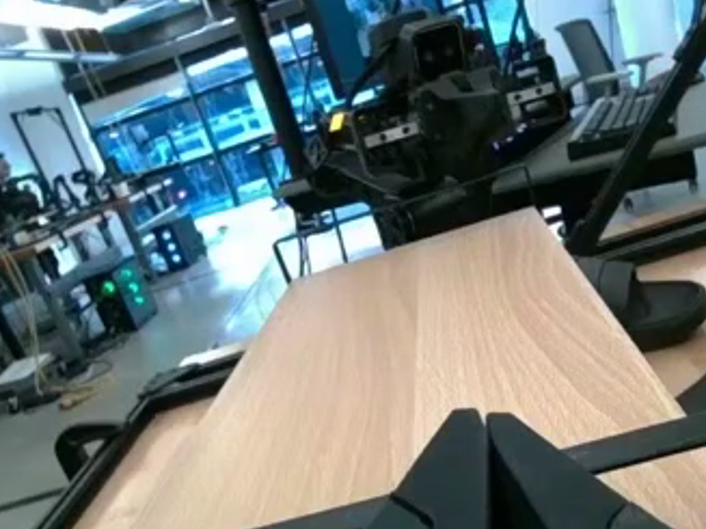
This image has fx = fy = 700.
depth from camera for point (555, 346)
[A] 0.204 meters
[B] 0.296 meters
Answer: B
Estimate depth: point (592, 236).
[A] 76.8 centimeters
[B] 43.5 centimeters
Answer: A
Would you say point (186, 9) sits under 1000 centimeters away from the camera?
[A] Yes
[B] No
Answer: A
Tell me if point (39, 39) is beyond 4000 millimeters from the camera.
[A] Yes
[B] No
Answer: A
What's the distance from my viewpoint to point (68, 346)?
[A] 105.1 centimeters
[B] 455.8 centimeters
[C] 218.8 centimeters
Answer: B
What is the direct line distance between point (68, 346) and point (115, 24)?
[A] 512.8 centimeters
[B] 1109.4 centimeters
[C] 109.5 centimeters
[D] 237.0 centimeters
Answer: D
